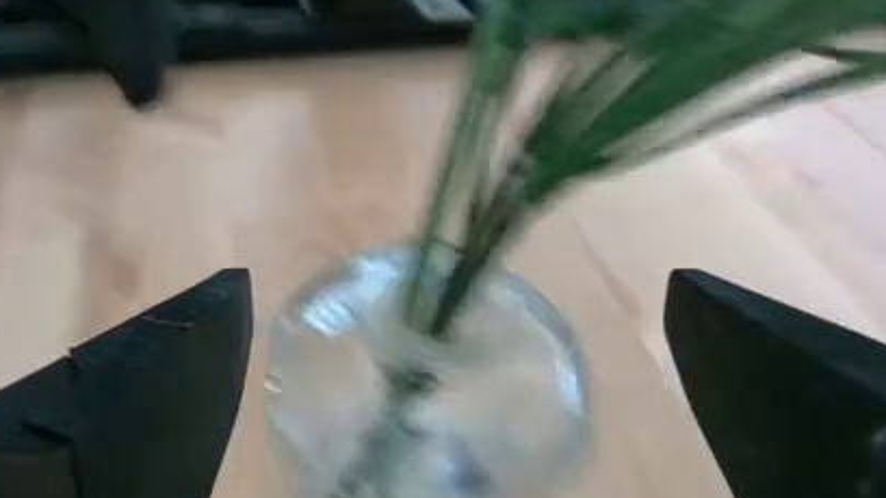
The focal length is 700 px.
1. On the wrist camera, does the arm need to shift up or down to be pointed dead at the vase at column 430, row 390?
down
2. How far to the left or right of where the gripper is pointing is the vase at column 430, row 390, in cm?
left 0.2
3. Question for the scene: gripper goes 0.82 cm ahead in its facing direction — is the vase at column 430, row 390 still beyond it? True or false?
True
